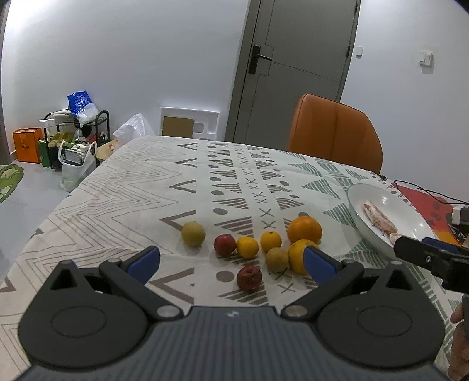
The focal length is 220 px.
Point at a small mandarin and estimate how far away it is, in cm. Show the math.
Position in the image: (248, 247)
Endpoints: (247, 259), (248, 236)
Size in pixels = sqrt((248 - 247)**2 + (259 - 236)**2) = 23 px
Actual size ~ 2.4 cm
Distance from the camera = focal length * actual size / size in pixels = 220 * 2.4 / 23 = 23.0 cm
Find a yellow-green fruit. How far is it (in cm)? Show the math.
Position in the image: (193, 233)
Endpoints: (193, 221), (193, 247)
Size in pixels = 247 - 221 = 26 px
Actual size ~ 2.9 cm
Distance from the camera = focal length * actual size / size in pixels = 220 * 2.9 / 26 = 24.5 cm
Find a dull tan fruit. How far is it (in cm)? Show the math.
Position in the image: (277, 259)
Endpoints: (265, 261), (288, 259)
Size in pixels = sqrt((288 - 265)**2 + (261 - 259)**2) = 23 px
Actual size ~ 2.4 cm
Distance from the camera = focal length * actual size / size in pixels = 220 * 2.4 / 23 = 23.0 cm
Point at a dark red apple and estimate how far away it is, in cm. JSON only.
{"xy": [249, 277], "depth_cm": 19.2}
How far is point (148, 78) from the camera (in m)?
1.388
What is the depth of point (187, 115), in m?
1.549
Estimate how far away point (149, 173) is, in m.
0.341
